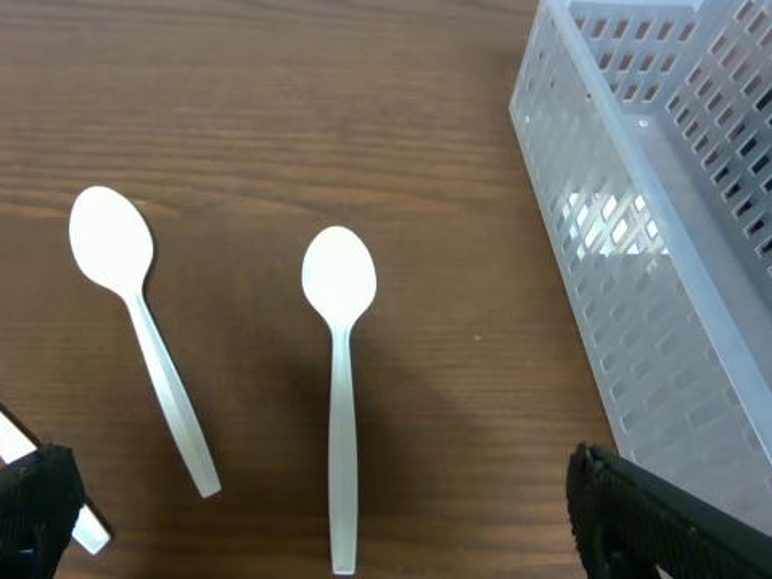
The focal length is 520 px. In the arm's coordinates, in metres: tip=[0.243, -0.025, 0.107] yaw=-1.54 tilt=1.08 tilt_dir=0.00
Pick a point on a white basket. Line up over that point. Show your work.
White basket: at (669, 113)
Going straight down, the gripper lands at: (297, 569)
Error right in the image: about 0.237 m
Error up in the image: about 0.265 m
Image right, in the arm's axes = (cos(yaw), sin(yaw)) = (cos(-1.54), sin(-1.54)) = (0.031, -1.000)
Image up, in the arm's axes = (-sin(yaw), cos(yaw)) = (1.000, 0.031)
Move = error right * image right + error up * image up = 0.237 * (0.031, -1.000) + 0.265 * (1.000, 0.031) = (0.272, -0.229) m
New position = tip + move = (0.243, -0.025) + (0.272, -0.229) = (0.515, -0.254) m
Length of the move = sqrt(0.272^2 + (-0.229)^2) = 0.356 m
Lined up already (within 0.02 m)? 0.356 >= 0.02, so no
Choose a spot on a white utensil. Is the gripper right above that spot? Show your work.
White utensil: at (111, 240)
Going straight down, the gripper lands at: (297, 569)
Error right in the image: about -0.099 m
Error up in the image: about 0.147 m
Image right, in the arm's axes = (cos(yaw), sin(yaw)) = (cos(-1.54), sin(-1.54)) = (0.031, -1.000)
Image up, in the arm's axes = (-sin(yaw), cos(yaw)) = (1.000, 0.031)
Move = error right * image right + error up * image up = -0.099 * (0.031, -1.000) + 0.147 * (1.000, 0.031) = (0.144, 0.104) m
New position = tip + move = (0.243, -0.025) + (0.144, 0.104) = (0.387, 0.079) m
Length of the move = sqrt(0.144^2 + 0.104^2) = 0.178 m
Lined up (within 0.02 m)? 0.178 >= 0.02, so no
